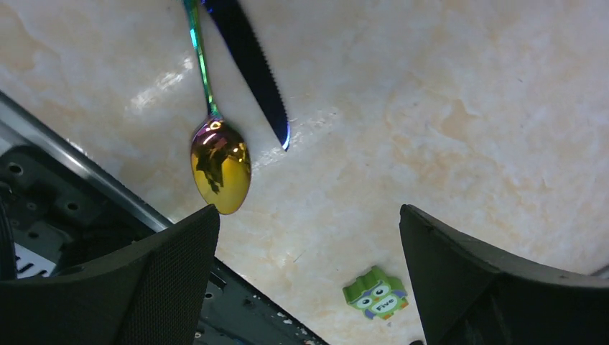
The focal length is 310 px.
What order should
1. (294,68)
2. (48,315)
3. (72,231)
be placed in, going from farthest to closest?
1. (72,231)
2. (294,68)
3. (48,315)

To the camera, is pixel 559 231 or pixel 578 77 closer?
pixel 578 77

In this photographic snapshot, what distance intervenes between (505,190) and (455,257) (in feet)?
0.879

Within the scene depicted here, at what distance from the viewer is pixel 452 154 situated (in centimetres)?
27.3

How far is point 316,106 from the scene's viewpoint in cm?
22.6

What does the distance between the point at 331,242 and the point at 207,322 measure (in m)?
0.159

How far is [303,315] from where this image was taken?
1.173 ft

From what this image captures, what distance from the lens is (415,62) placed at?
0.729 feet

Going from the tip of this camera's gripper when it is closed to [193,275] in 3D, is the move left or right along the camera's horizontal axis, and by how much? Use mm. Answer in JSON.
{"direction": "left", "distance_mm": 43}

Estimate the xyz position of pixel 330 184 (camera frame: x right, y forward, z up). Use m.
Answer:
(0.018, 0.265, -0.010)

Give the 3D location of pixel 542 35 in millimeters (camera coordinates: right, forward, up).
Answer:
(174, 229, 102)

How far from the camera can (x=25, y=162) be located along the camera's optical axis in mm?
203

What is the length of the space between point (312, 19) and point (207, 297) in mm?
265

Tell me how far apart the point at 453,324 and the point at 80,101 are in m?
0.232

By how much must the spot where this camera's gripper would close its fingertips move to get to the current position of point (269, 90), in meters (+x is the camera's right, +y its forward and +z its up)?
(-0.027, 0.062, 0.075)

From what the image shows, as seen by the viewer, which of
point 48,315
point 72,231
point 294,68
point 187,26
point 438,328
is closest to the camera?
point 48,315

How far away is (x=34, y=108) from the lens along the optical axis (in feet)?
0.628

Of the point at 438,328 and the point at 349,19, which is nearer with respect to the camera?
the point at 438,328

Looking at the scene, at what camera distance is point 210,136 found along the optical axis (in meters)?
0.212

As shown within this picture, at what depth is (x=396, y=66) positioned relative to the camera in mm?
221

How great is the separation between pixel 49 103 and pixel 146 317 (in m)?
0.180

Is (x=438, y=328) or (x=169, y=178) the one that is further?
(x=169, y=178)

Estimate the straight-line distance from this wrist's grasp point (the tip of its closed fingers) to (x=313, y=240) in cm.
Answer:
15.4

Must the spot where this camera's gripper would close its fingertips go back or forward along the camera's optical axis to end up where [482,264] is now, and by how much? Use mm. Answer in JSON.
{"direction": "back", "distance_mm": 69}

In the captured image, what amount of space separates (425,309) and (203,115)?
0.177 meters

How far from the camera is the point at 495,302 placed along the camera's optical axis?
0.072 metres

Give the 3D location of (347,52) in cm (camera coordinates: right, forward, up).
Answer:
(2.6, 20.9, 8.1)
